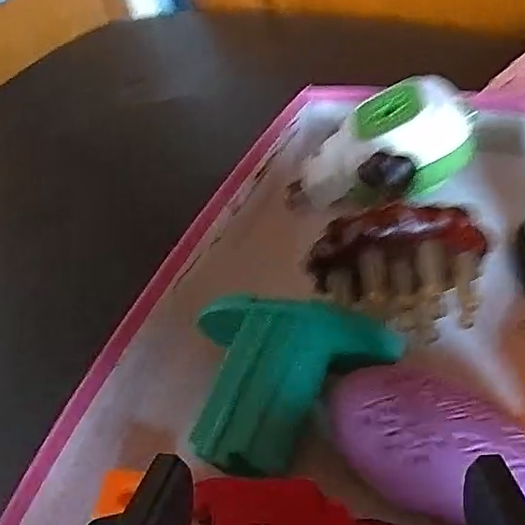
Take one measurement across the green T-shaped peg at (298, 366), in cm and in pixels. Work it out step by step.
Actual size ≈ 4.7 cm
Edges: (293, 451), (303, 300)
Size in the image = √((303 - 293)² + (451 - 300)²) = 151 px
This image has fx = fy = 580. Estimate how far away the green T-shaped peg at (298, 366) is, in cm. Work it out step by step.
Depth = focal length × actual size / size in the image = 580 × 4.7 / 151 = 18.1 cm
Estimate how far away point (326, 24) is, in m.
0.554
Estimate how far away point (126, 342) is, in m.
0.208
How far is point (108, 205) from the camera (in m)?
0.387
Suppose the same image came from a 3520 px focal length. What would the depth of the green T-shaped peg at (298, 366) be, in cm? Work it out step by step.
Depth = focal length × actual size / size in the image = 3520 × 4.7 / 151 = 109.6 cm
